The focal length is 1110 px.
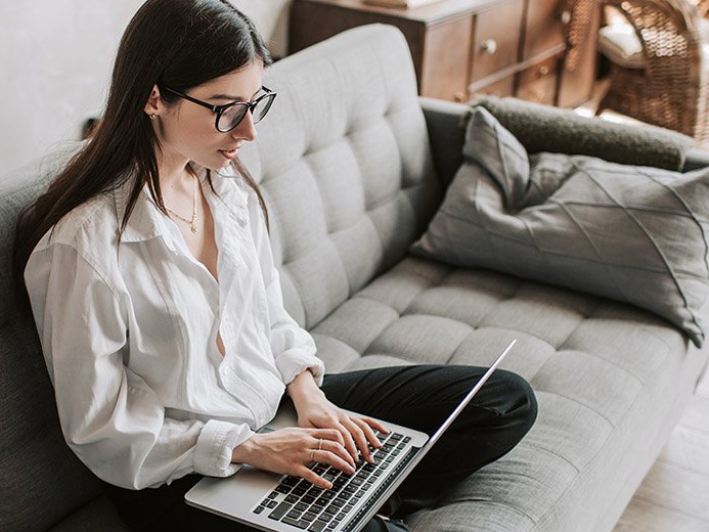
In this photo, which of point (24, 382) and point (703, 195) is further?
point (703, 195)

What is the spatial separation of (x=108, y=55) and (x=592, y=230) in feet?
4.13

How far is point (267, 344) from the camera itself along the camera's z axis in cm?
163

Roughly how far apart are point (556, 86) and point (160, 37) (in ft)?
9.62

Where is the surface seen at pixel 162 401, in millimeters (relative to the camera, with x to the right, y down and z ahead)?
(-251, 177, 1428)

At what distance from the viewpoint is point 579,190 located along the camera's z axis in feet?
7.42

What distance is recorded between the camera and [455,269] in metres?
2.38

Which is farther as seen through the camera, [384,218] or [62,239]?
[384,218]

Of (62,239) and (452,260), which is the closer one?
(62,239)

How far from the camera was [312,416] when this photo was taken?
157 centimetres

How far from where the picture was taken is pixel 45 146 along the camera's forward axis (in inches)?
103

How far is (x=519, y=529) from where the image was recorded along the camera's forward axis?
5.15 feet

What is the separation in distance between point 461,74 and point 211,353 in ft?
6.90

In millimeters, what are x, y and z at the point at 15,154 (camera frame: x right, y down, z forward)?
(-785, -258, 2517)

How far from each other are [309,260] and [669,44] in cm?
173

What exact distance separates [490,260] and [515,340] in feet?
1.31

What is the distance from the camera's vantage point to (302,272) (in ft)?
6.80

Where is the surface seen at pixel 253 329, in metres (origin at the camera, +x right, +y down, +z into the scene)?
(-0.15, 0.09, 1.58)

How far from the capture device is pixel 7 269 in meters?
1.43

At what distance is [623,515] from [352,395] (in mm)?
759

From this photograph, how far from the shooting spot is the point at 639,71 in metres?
3.59
